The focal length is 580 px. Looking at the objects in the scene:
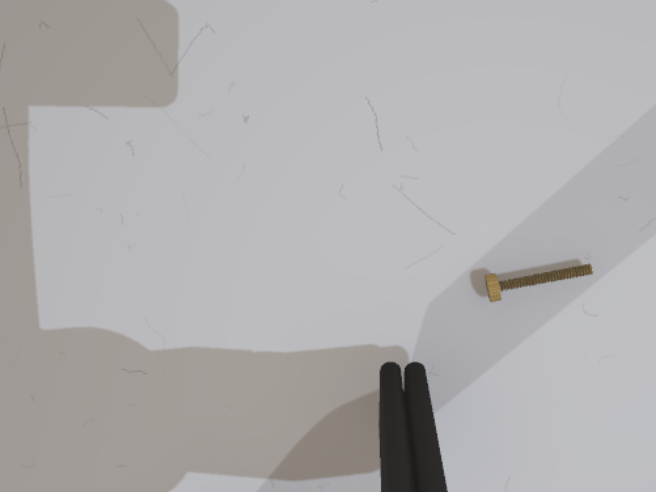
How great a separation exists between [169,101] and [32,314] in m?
0.075

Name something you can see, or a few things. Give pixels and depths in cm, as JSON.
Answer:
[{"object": "bolt", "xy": [532, 280], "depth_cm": 14.3}]

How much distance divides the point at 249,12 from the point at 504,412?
127mm

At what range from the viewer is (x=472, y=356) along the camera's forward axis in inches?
5.98

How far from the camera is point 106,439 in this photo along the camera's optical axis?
173mm

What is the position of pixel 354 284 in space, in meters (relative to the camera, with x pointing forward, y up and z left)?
(0.157, -0.011, -0.007)

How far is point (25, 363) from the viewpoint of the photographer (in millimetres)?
177

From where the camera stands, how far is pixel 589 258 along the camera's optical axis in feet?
0.475

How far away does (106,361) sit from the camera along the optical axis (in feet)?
0.564

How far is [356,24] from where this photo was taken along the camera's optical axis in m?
0.153

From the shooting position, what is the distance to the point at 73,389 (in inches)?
6.86

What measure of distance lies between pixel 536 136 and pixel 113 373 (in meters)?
0.135

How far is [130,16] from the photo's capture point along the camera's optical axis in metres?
0.165

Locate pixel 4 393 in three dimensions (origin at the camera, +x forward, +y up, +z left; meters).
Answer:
(0.179, -0.044, 0.096)

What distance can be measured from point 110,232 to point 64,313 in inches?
1.11
